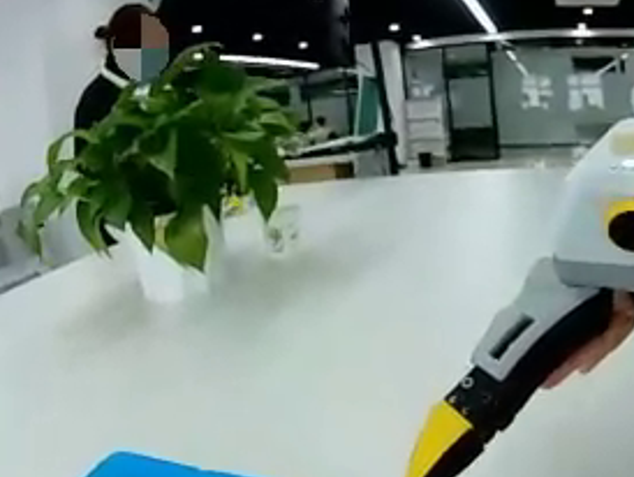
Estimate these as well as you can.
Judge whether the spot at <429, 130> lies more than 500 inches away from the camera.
Nope.
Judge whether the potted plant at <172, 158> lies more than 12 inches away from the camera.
Yep.
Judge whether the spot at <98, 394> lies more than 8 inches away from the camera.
Yep.
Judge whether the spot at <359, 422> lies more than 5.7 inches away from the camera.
Yep.
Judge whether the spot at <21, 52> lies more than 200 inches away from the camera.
Nope.
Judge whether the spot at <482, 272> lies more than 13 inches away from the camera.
Yep.
